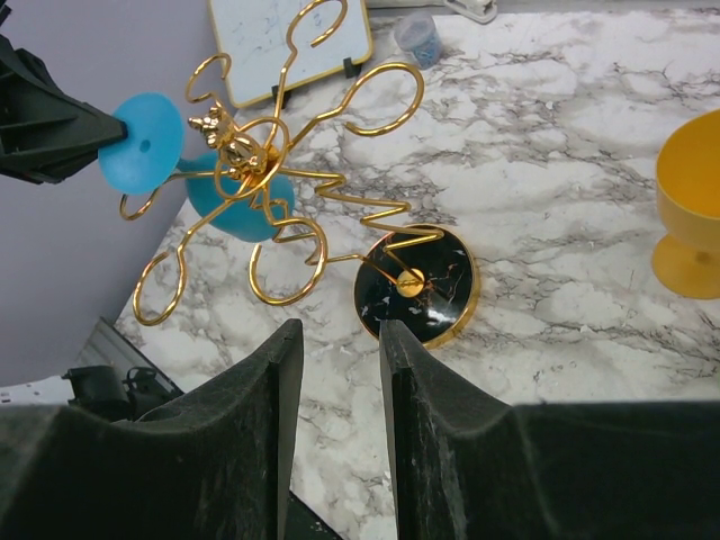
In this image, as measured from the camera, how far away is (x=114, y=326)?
821mm

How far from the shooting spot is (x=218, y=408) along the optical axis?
0.248 feet

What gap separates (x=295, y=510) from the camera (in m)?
0.511

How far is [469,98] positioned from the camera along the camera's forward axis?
60.2 centimetres

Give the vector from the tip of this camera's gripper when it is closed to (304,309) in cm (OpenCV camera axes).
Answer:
(-7.3, 3.4, 46.2)

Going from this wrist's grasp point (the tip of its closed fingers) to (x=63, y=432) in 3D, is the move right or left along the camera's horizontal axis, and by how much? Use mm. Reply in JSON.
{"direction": "left", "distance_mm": 16}

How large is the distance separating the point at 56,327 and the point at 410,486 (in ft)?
2.970

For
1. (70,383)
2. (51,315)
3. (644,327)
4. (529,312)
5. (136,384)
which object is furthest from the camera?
(51,315)

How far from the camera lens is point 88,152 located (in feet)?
1.065

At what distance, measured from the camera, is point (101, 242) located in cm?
80.0

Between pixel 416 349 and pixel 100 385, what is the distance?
59.4 centimetres

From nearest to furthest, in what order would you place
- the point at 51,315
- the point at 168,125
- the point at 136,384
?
the point at 168,125 → the point at 136,384 → the point at 51,315

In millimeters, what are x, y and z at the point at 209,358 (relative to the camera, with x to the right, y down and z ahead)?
(-229, 130, 666)

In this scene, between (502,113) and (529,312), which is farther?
(502,113)

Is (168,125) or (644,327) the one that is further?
(644,327)

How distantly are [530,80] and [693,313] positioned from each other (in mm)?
341

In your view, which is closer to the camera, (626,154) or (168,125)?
(168,125)

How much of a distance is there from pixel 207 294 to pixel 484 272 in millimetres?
449

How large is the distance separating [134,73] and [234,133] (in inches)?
24.17

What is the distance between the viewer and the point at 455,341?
490 millimetres

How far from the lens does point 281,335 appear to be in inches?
4.99

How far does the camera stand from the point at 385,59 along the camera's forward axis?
2.345 feet

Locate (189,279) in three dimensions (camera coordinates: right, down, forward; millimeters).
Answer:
(-296, 13, 758)

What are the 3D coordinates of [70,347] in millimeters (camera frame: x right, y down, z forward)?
(-544, 140, 817)

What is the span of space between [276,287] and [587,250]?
412 millimetres

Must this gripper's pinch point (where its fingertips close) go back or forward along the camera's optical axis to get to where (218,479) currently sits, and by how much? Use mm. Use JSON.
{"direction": "back", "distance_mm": 92}

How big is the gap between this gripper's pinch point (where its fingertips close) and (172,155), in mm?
219
